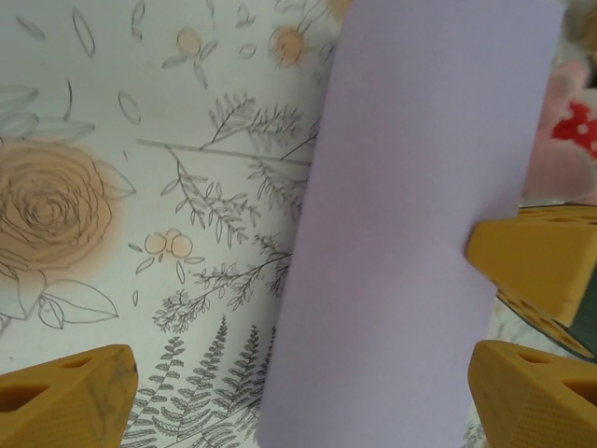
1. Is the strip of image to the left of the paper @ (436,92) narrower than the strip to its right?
no
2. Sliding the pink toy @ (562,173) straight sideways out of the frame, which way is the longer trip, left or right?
left
